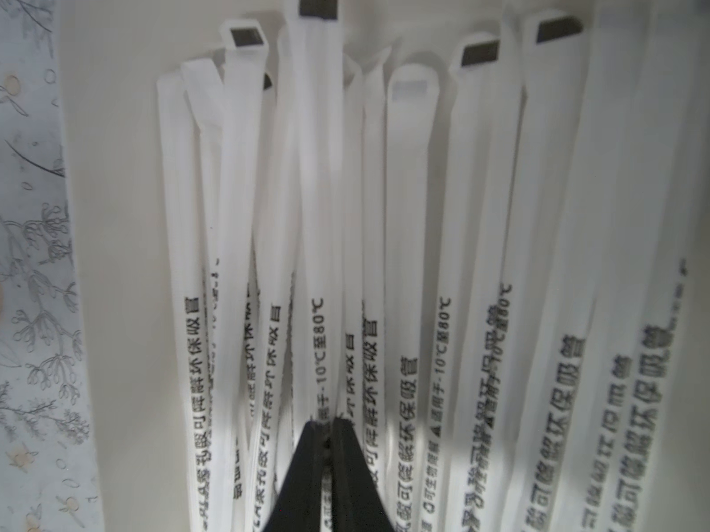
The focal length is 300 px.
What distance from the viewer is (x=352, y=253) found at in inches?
3.82

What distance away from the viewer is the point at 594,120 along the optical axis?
0.286 ft

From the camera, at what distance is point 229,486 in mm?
112

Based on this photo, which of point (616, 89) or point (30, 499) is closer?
point (616, 89)

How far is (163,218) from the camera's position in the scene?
10.3cm

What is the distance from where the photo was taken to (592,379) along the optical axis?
0.093m

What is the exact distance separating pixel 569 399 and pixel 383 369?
5.5 centimetres

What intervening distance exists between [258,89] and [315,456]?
0.099 metres

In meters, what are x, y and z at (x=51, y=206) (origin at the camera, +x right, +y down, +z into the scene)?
(-0.142, -0.026, 0.126)

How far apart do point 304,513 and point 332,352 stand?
0.040m

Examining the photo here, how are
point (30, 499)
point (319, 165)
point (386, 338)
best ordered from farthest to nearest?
point (30, 499)
point (386, 338)
point (319, 165)

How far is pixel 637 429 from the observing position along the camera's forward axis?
94mm

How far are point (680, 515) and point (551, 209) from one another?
94 mm

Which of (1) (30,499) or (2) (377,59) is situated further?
(1) (30,499)

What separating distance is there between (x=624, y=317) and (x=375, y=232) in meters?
0.072

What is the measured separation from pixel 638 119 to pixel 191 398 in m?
0.163

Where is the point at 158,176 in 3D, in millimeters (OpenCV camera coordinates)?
(-70, -30, 99)

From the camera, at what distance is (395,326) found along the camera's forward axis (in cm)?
10.2

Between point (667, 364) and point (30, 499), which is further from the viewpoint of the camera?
point (30, 499)

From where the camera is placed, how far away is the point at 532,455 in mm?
102

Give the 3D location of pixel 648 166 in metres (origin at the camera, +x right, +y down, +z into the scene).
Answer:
(0.074, -0.024, 0.084)

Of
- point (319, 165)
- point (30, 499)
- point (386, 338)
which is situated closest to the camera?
point (319, 165)

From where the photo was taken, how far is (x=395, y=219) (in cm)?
9.6
